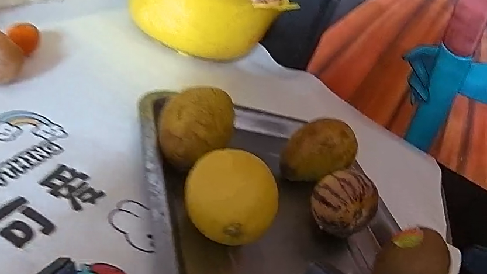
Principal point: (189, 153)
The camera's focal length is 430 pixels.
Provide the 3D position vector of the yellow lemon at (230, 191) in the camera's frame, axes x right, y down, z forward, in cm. [2.3, 1.8, 24.3]
